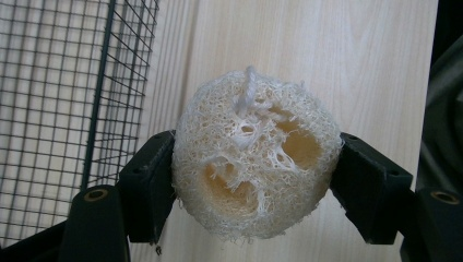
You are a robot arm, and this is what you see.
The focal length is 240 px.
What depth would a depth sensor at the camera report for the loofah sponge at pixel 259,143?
Estimated at 7.8 centimetres.
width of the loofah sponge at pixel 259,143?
Somewhere near 5.8 centimetres.
